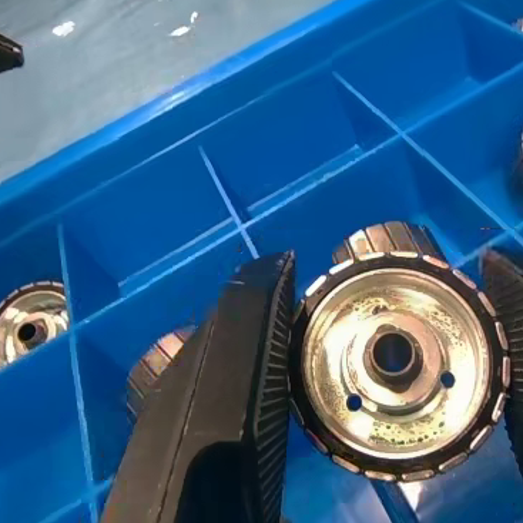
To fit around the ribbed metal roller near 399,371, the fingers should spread 0.036 m.
